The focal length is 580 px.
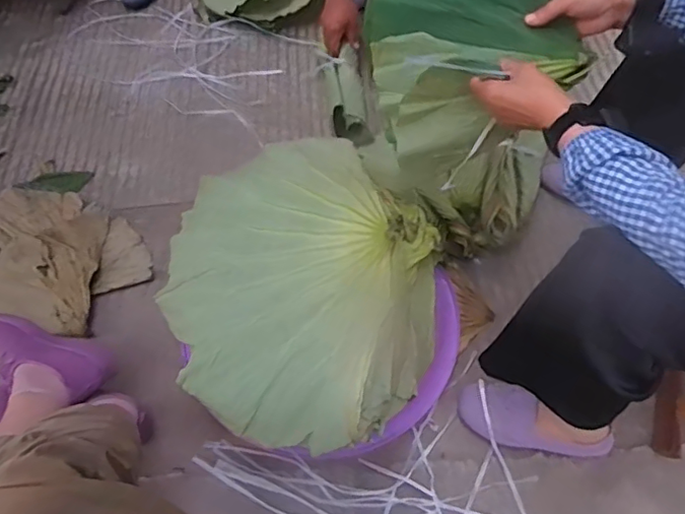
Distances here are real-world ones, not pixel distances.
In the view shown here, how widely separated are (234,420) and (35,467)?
301 millimetres

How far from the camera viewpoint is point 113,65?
58.72 inches

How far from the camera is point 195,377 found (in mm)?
822

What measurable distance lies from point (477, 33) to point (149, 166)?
2.822ft

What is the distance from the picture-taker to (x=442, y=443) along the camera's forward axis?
0.949 metres

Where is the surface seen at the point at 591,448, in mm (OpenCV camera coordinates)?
(382, 294, 905)

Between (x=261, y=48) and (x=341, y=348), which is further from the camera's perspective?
(x=261, y=48)

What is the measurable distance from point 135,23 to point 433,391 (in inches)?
49.73

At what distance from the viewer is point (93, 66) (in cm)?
148.9

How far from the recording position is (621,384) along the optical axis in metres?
0.643

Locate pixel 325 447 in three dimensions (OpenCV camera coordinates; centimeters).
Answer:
(-2.3, 25.3, 77.4)

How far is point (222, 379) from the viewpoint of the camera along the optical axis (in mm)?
807

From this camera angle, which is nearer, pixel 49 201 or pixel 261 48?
pixel 49 201

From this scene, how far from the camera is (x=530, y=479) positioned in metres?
0.913

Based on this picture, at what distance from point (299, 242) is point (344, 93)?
56.1 cm

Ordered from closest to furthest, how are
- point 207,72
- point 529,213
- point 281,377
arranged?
point 281,377 → point 529,213 → point 207,72

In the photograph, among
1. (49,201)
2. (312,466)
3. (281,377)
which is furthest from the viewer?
(49,201)

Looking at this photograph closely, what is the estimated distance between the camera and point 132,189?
1300 millimetres

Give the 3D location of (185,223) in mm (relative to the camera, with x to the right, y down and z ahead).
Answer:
(-273, -57, 1004)

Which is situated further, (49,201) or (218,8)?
(218,8)

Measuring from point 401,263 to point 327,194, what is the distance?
0.165 metres

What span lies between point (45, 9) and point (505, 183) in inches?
57.02

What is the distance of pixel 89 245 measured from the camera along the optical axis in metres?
1.172
